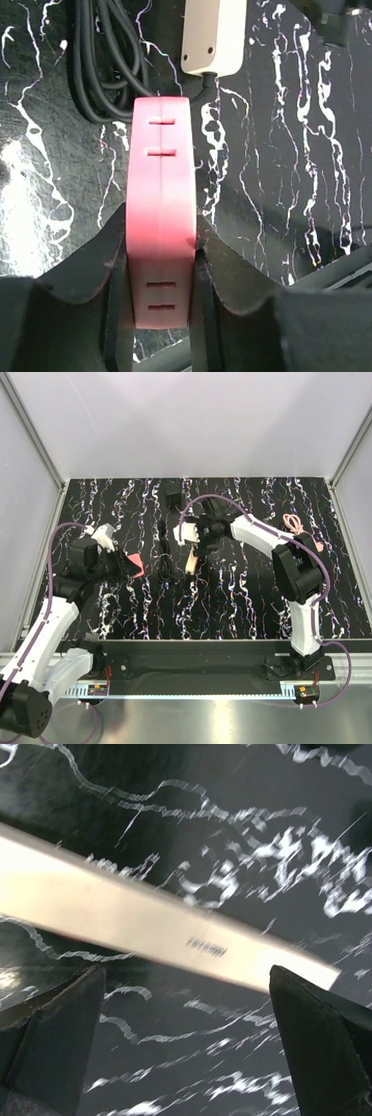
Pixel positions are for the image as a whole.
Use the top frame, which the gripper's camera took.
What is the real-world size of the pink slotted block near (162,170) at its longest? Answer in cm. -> 6.8 cm
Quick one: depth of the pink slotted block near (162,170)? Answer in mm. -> 110 mm
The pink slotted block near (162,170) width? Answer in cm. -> 1.8 cm
